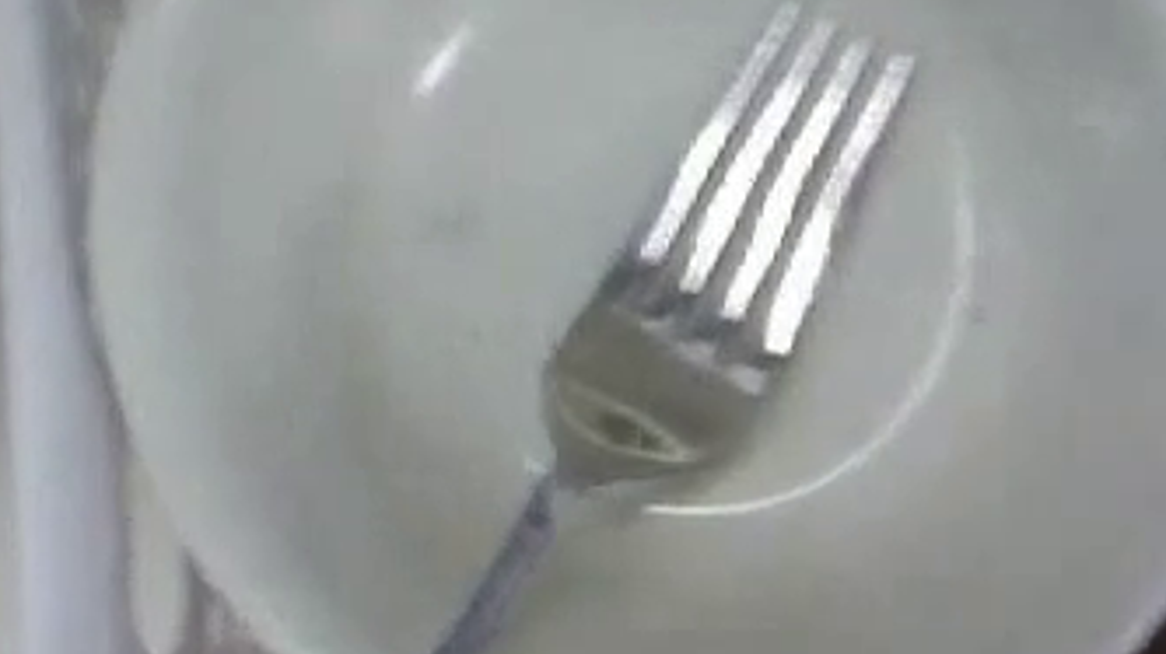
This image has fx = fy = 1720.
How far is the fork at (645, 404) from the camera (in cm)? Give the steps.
Physical size ≈ 2.7 cm
Edge pixels: (558, 347), (731, 460)
Size in pixels = √((731 − 558)² + (460 − 347)²) = 207 px
Depth = focal length × physical size / size in pixels = 1720 × 2.7 / 207 = 22.4 cm
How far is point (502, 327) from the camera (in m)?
0.229
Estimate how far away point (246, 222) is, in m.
0.207
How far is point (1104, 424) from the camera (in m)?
0.191
